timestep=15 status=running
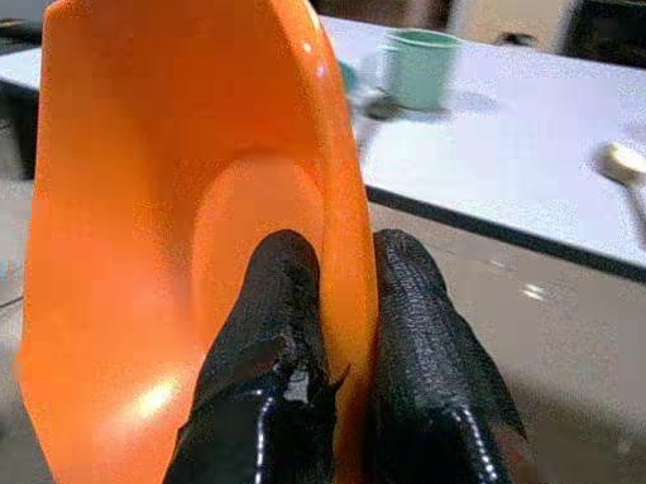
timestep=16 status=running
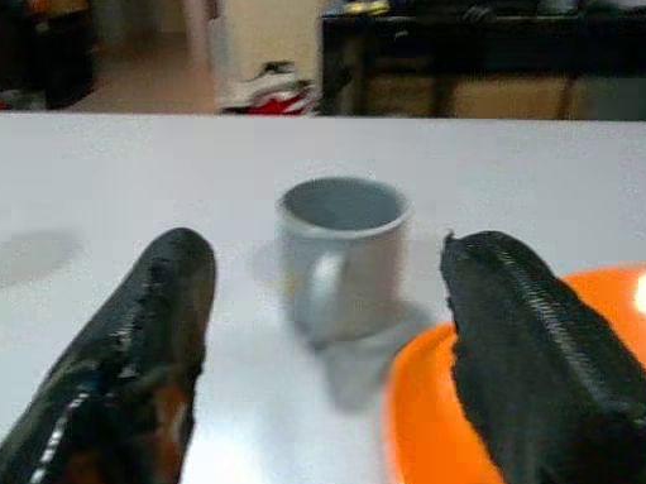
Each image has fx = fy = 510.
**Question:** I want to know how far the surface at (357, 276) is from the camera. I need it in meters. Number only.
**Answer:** 0.311

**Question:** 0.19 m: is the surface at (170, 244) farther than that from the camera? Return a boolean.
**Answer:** False

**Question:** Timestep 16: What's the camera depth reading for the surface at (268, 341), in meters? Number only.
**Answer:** 0.323

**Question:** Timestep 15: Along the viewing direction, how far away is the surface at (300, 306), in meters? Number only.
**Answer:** 0.068

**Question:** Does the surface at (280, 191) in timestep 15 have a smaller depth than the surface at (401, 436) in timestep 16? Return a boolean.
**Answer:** True

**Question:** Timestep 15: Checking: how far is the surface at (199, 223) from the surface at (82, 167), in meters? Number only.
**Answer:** 0.055

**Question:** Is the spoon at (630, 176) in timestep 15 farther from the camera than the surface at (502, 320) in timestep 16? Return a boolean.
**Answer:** True

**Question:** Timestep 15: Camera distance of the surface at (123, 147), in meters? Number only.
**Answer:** 0.187

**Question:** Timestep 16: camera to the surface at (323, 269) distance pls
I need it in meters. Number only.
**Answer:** 0.303

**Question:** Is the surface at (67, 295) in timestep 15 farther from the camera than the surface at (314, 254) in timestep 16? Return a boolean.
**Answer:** False

